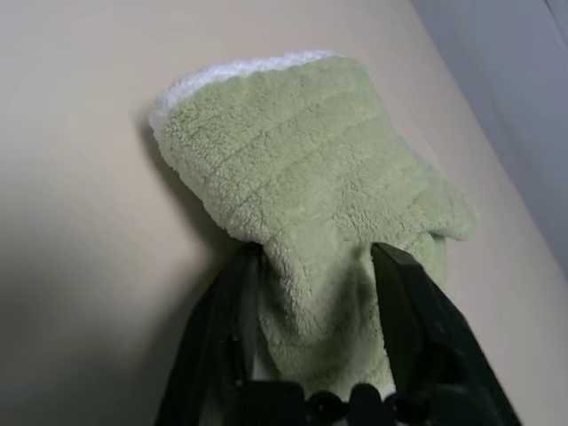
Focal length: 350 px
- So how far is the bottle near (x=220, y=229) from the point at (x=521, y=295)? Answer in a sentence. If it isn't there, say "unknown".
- unknown
- Find the can. Give the pixel, then the depth in cm. If it isn't there, say "unknown".
- unknown
- Distance of the point at (x=47, y=277) from the lens? Tell me briefly.
- Maybe 8.6 centimeters.
- Can you see the towel? Yes or no?
- yes
- camera to the point at (x=103, y=273) distance pls
Tell me briefly.
- Roughly 9.4 centimeters.
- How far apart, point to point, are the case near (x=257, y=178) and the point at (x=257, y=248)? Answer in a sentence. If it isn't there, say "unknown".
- unknown
